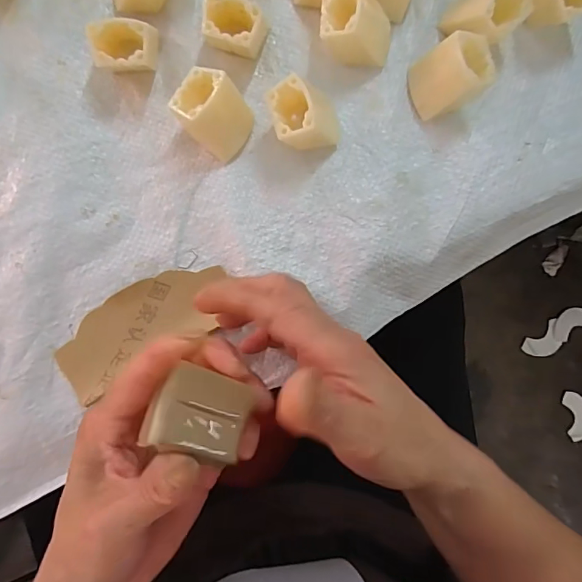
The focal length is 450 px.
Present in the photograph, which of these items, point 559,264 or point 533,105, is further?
point 559,264

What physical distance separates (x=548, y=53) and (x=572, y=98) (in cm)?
3.5

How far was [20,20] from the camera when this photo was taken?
0.956 feet

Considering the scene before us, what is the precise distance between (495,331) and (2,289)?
0.988m

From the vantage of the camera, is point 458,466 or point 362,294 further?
point 362,294

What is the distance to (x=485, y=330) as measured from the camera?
1.021 m

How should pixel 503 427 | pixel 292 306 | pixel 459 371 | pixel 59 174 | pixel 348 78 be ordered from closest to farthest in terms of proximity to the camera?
1. pixel 292 306
2. pixel 59 174
3. pixel 348 78
4. pixel 459 371
5. pixel 503 427

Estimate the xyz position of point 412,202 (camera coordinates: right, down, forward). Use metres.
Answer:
(0.080, -0.058, 0.299)

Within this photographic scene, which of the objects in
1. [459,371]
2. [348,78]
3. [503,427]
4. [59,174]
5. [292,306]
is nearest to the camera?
[292,306]

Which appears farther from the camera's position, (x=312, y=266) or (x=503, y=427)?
(x=503, y=427)

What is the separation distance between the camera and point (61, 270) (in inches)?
10.76

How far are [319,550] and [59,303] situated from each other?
22.9 cm

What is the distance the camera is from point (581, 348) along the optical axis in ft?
3.401

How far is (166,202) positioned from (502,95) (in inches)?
9.28

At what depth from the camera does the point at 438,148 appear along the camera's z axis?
0.305 m

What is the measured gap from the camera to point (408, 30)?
0.312 meters

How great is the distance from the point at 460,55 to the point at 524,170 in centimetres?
8.5

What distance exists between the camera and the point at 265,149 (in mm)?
297

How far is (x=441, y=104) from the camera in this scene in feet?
0.962

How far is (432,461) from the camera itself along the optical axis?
0.645ft

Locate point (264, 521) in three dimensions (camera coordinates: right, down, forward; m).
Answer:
(-0.022, 0.185, 0.353)

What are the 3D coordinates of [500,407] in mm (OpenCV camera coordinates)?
(464, 259, 1003)

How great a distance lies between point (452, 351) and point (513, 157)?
0.262 meters
